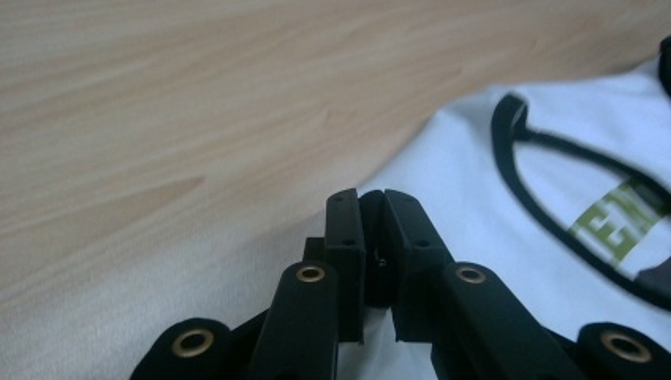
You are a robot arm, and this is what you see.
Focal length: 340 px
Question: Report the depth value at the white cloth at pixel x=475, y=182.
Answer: Somewhere near 153 mm.

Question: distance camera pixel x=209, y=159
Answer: Maybe 147 mm.

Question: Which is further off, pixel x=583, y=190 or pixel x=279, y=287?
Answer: Pixel x=583, y=190 lies farther out.

